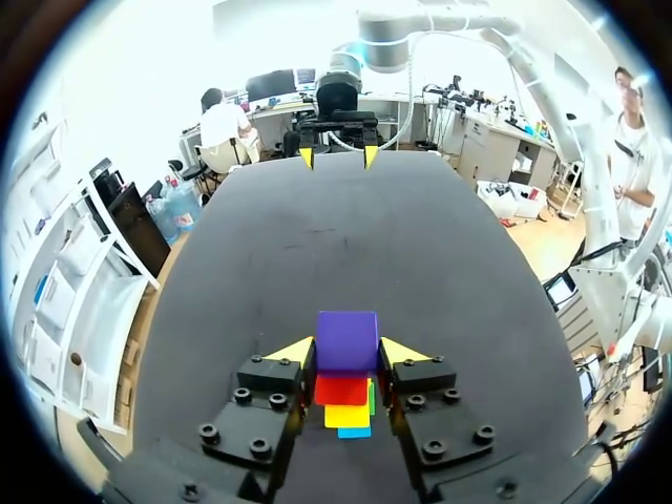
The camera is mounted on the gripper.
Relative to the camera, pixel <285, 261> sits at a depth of thirty-four centimetres.
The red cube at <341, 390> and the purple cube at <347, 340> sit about five centimetres from each other.
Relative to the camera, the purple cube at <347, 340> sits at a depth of ten centimetres.
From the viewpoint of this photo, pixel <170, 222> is one hundred forty-six centimetres away.
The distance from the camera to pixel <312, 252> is thirty-five centimetres.
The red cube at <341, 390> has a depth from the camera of twelve centimetres.
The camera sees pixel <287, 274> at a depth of thirty-two centimetres.
